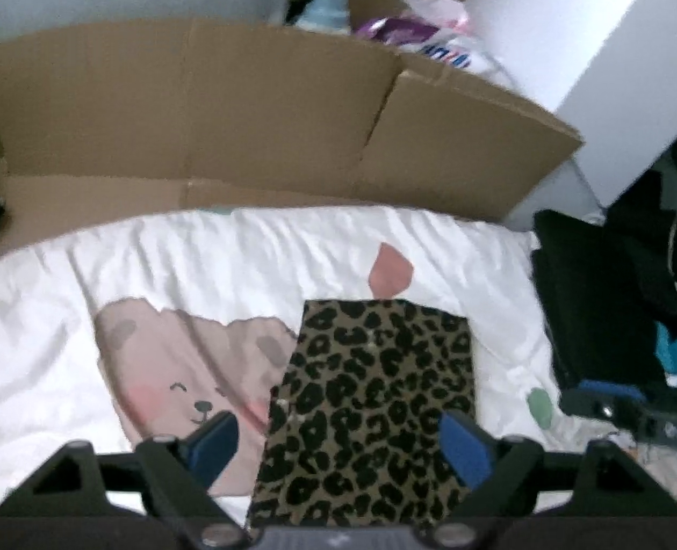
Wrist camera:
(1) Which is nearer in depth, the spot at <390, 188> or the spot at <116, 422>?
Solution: The spot at <116, 422>
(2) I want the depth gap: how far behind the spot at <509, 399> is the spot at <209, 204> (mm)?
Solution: 66mm
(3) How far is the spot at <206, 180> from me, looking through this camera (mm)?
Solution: 474mm
